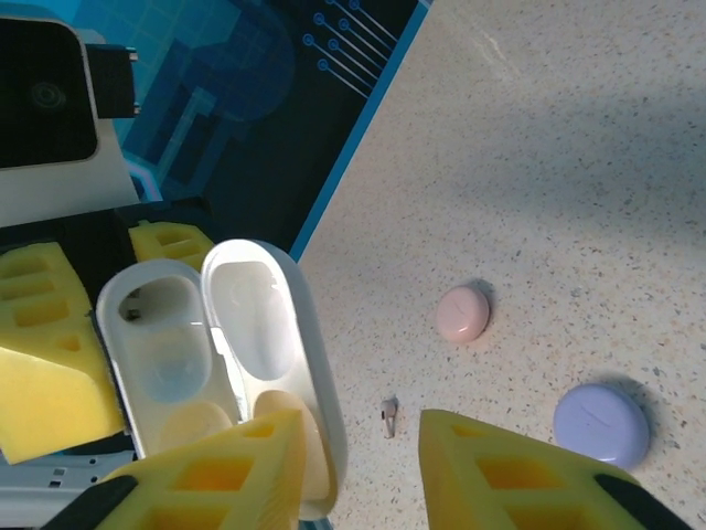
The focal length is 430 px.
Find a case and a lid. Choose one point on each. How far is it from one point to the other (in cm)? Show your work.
Case: at (166, 342), depth ≈ 9.3 cm
Lid: at (259, 331), depth ≈ 9.1 cm
Offset in the image plane ≈ 2.1 cm
Depth offset = 9.3 − 9.1 = 0.2 cm
Distance = √(offset in the image plane² + depth offset²) = √(2.1² + 0.2²) = 2.1 cm
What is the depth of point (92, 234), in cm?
14.4
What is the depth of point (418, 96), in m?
0.593
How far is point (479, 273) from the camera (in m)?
0.378
